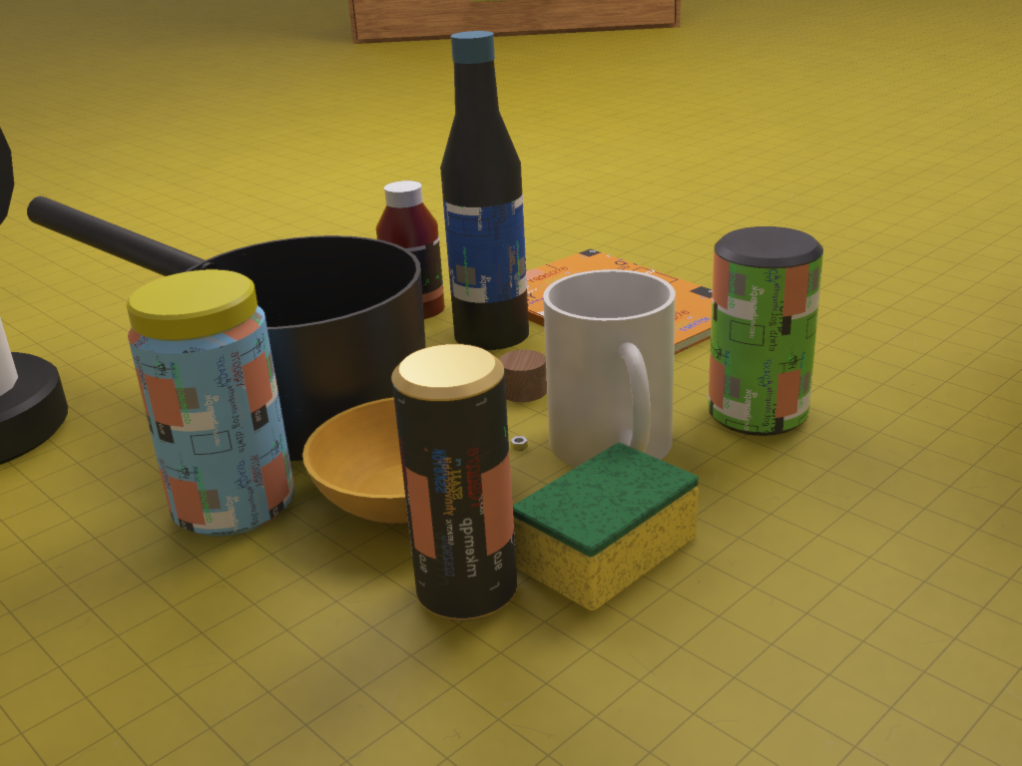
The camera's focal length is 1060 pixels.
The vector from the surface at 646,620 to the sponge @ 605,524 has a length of 0.052 metres.
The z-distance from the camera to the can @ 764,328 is 0.646 metres.
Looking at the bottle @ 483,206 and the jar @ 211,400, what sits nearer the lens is the jar.
